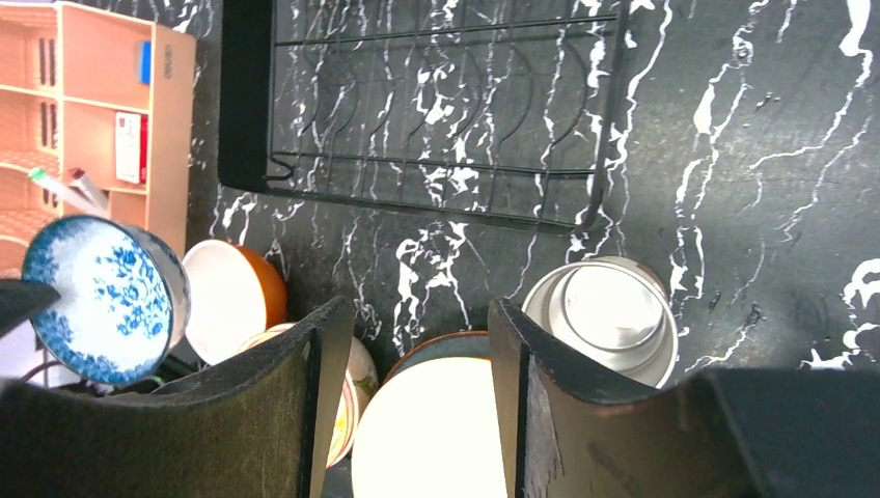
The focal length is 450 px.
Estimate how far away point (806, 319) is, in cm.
25.3
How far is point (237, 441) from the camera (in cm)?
6.4
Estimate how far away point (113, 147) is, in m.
0.465
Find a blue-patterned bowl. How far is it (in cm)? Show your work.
Pixel: (111, 327)
Edge pixels: (22, 278), (186, 324)
Size in pixels = √((186 - 22)² + (324 - 278)²) = 170 px
Physical size ≈ 11.6 cm
Depth = focal length · physical size / size in pixels = 450 · 11.6 / 170 = 30.7 cm
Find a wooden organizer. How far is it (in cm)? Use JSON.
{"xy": [69, 42], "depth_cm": 40.9}
